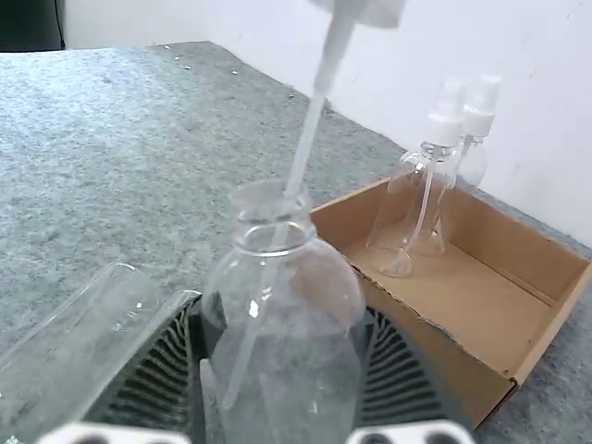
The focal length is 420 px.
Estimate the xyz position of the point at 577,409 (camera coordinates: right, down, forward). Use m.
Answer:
(0.176, 0.120, 0.268)

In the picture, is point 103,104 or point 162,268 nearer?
point 162,268

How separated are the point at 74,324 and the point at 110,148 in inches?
8.50

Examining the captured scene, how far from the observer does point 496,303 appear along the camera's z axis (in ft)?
1.096

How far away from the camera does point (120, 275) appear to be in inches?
11.08

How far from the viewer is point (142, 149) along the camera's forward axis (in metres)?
0.418

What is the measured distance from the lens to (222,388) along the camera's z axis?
10.5 centimetres

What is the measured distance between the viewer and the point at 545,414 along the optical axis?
0.855 ft

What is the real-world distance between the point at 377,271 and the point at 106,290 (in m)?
0.198

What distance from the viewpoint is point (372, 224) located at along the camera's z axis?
14.43 inches

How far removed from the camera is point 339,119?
0.587 meters

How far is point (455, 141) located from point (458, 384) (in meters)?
0.150

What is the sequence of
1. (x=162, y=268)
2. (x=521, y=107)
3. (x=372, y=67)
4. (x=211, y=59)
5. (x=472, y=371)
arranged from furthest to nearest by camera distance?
1. (x=211, y=59)
2. (x=372, y=67)
3. (x=521, y=107)
4. (x=162, y=268)
5. (x=472, y=371)

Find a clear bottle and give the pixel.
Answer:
(282, 315)

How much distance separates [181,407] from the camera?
85mm

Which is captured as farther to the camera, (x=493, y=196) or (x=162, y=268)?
(x=493, y=196)

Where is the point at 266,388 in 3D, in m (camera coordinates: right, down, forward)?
(-0.009, 0.041, 0.103)

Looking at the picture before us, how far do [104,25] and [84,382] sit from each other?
1.002 m
